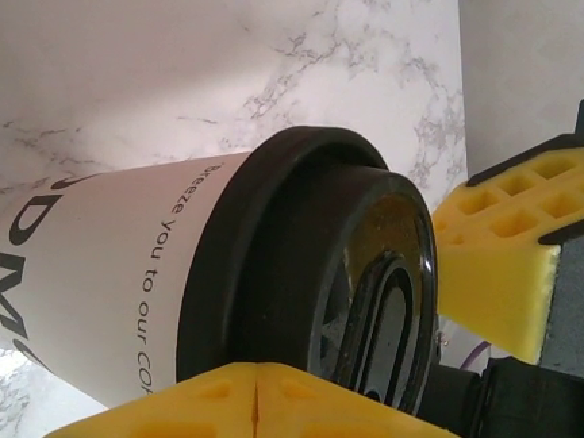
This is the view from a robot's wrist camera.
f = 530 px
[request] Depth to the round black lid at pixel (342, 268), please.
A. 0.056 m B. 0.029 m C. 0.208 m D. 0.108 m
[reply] D. 0.108 m
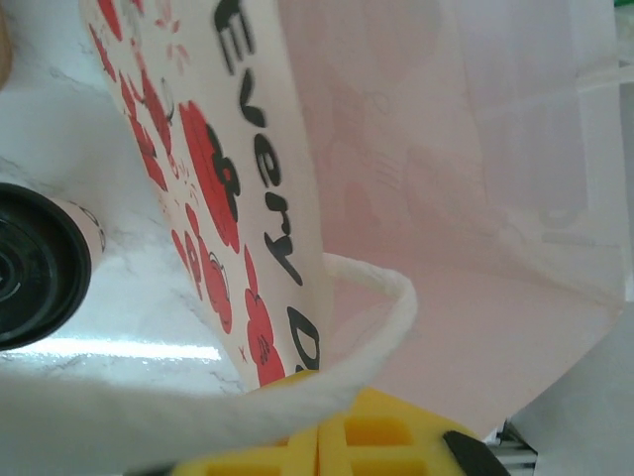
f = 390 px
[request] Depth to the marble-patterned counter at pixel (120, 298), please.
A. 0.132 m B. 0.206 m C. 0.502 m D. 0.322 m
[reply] D. 0.322 m
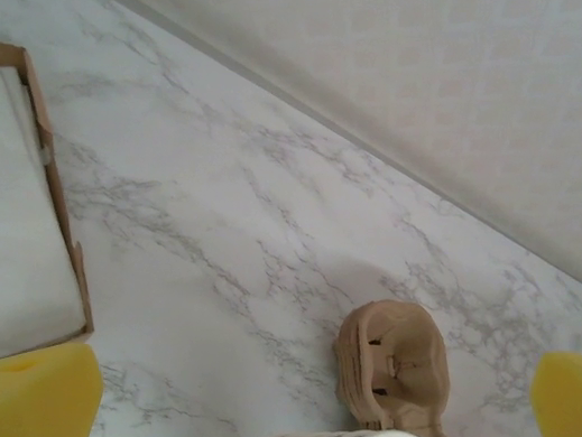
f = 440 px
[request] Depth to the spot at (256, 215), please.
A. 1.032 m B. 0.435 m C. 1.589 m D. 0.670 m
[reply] B. 0.435 m
